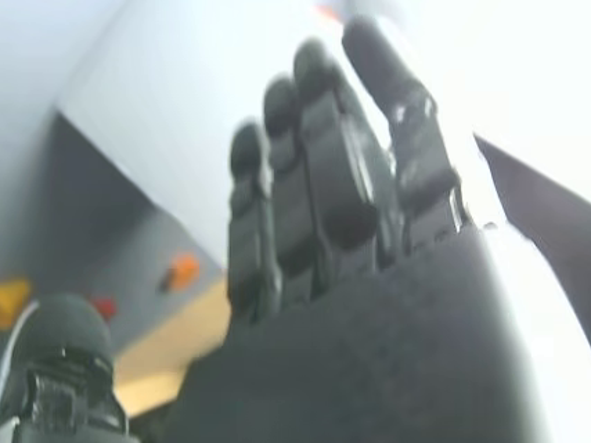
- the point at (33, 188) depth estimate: 330 millimetres
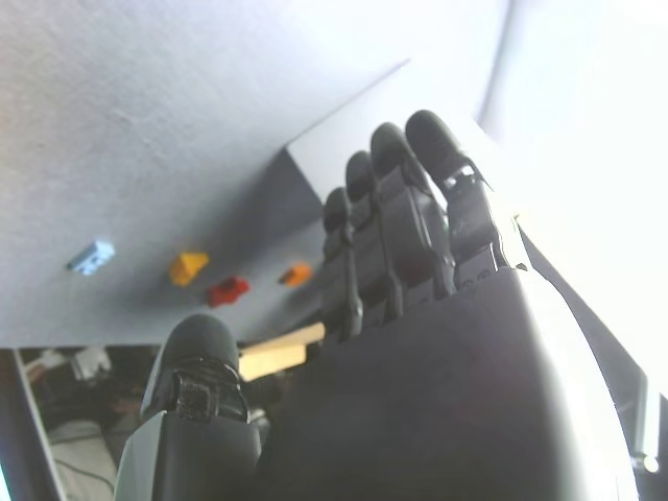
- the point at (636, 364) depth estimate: 535 millimetres
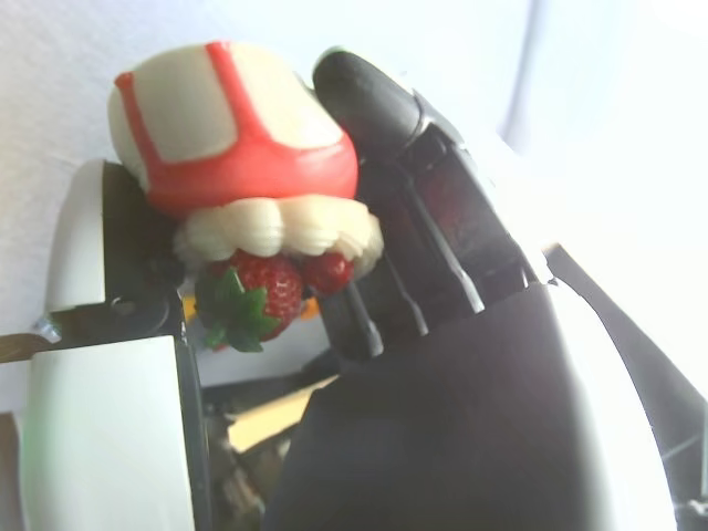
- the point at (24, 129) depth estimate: 164 millimetres
